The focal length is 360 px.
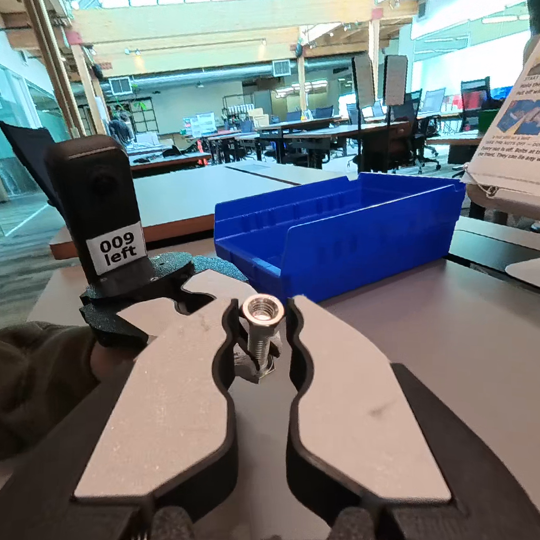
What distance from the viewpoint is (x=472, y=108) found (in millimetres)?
4169

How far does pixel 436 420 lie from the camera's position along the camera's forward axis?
0.074 m

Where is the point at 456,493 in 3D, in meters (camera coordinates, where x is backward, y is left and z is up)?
(-0.059, -0.034, -0.041)

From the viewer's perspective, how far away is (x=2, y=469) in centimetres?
23.9

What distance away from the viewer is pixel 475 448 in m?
0.068

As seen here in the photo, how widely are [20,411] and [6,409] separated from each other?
0.011m

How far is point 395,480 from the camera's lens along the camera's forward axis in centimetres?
6.1

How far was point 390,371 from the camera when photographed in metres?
0.089

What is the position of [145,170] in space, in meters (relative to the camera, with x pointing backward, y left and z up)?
(-2.952, 0.994, 0.739)

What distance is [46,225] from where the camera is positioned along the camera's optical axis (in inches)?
196.07

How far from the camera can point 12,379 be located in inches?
10.19

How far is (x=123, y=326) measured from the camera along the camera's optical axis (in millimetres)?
183

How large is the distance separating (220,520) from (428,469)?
17.5cm

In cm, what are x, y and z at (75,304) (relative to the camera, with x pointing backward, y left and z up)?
(-51.4, 28.5, -5.7)
